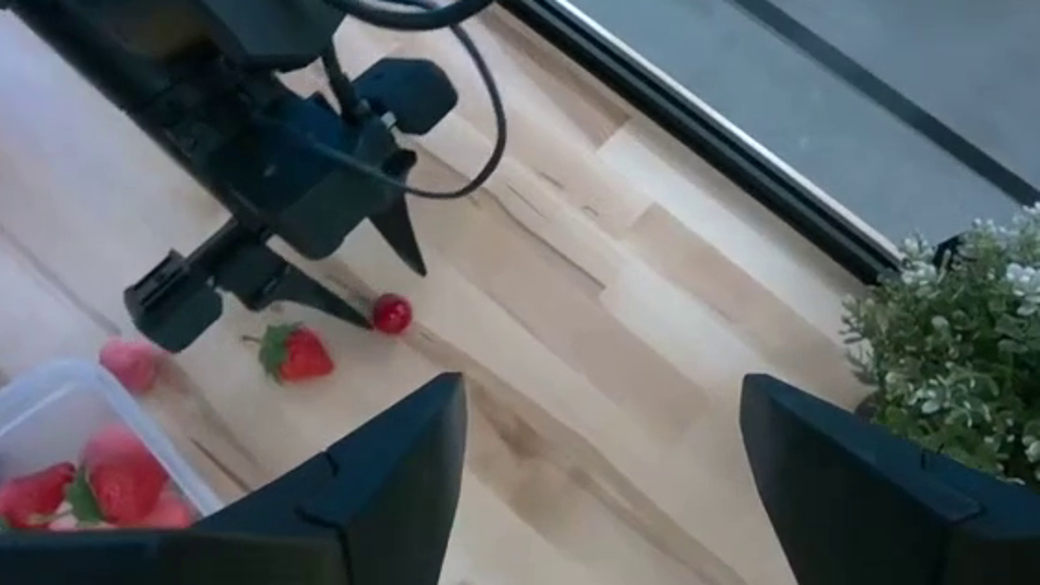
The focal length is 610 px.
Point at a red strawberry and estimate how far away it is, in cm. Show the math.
Pixel: (293, 354)
Opposite edges: (260, 352), (326, 352)
Apparent span = 326 - 260 = 66 px
Actual span ~ 3.6 cm
Depth = focal length * actual span / apparent span = 610 * 3.6 / 66 = 33.3 cm
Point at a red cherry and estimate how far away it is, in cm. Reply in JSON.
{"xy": [391, 306], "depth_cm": 36.6}
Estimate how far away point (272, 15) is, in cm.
18.9
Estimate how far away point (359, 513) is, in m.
0.060
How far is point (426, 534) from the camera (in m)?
0.081
